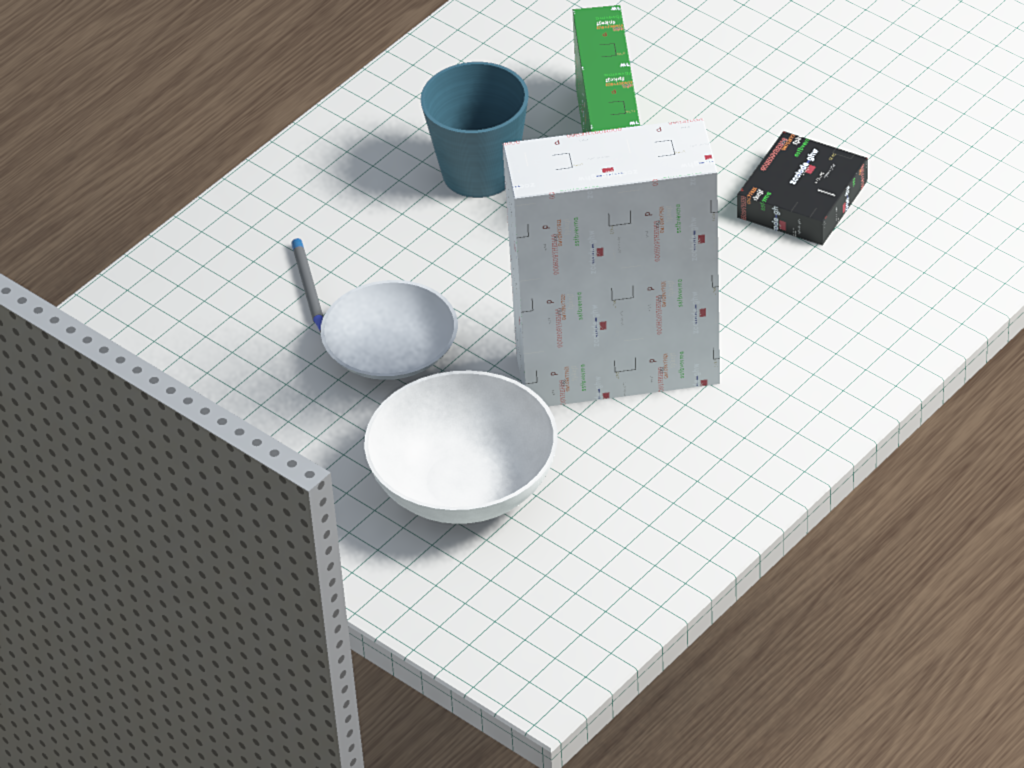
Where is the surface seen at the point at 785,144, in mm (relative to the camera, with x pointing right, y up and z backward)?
(223, 195, -3292)

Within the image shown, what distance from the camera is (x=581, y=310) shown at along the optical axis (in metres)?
3.06

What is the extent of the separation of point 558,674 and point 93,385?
1.732 feet

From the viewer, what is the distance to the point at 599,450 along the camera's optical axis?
3.10m

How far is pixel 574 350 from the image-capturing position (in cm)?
309.1

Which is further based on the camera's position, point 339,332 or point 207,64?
point 207,64

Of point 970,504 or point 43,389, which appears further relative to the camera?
point 970,504

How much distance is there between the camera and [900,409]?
10.209ft

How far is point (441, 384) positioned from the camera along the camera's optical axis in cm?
309.6

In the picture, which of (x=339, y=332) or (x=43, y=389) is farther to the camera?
(x=339, y=332)

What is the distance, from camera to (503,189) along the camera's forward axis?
3.31m

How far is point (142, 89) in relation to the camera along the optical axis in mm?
4842

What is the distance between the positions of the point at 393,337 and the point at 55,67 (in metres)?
1.78

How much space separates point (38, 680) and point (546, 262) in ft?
1.62

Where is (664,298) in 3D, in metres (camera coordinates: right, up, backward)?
(0.116, 0.065, -3.066)

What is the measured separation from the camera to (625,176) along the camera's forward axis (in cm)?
298.3

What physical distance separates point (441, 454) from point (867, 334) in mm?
355

